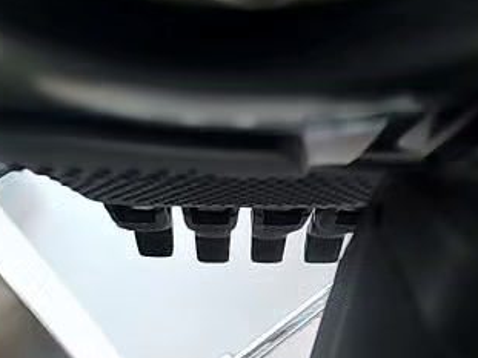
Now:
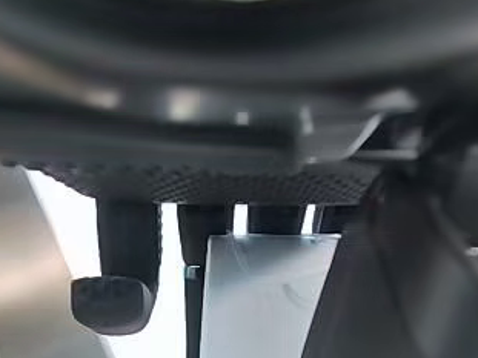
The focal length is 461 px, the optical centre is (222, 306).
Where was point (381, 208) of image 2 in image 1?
on the gripper
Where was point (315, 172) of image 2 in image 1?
on the gripper
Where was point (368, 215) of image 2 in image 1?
on the gripper
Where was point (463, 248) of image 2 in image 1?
on the gripper
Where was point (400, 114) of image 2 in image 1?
on the gripper
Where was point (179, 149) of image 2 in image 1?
on the gripper
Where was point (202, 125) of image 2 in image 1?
on the gripper
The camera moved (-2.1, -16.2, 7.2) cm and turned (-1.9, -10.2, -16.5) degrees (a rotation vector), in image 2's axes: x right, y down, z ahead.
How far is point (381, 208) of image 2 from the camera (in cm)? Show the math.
Match in image 1: it moves with the camera, so can't triangulate
Estimated depth ≈ 5.2 cm
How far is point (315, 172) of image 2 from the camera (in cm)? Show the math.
Match in image 1: it moves with the camera, so can't triangulate
Estimated depth ≈ 6.1 cm
